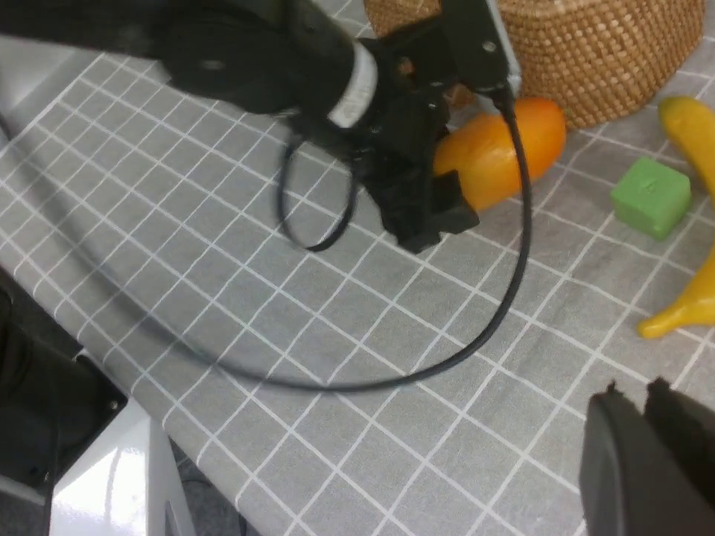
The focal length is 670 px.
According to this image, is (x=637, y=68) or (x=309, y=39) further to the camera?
(x=637, y=68)

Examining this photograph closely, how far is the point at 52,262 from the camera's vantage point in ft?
2.223

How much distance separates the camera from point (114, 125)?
0.770m

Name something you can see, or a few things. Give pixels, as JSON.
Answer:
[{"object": "black cable", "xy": [401, 384]}]

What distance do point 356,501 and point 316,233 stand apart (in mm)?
227

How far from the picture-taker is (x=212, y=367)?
530mm

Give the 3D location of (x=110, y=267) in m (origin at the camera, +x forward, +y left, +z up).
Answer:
(0.640, 0.231, 0.000)

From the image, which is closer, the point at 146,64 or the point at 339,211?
the point at 339,211

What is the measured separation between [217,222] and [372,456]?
28.0 centimetres

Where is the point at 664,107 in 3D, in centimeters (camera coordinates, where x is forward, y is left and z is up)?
(48.2, -21.9, 11.4)

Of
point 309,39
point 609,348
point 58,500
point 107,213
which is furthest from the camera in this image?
point 107,213

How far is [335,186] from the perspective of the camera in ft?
1.926

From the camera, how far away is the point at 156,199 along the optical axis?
66.8cm

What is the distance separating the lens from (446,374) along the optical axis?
452 mm

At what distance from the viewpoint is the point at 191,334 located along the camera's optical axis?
556 millimetres

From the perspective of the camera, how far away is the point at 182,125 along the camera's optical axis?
0.721 meters

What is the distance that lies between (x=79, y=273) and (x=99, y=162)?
148 millimetres

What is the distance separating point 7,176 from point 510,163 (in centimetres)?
61.3
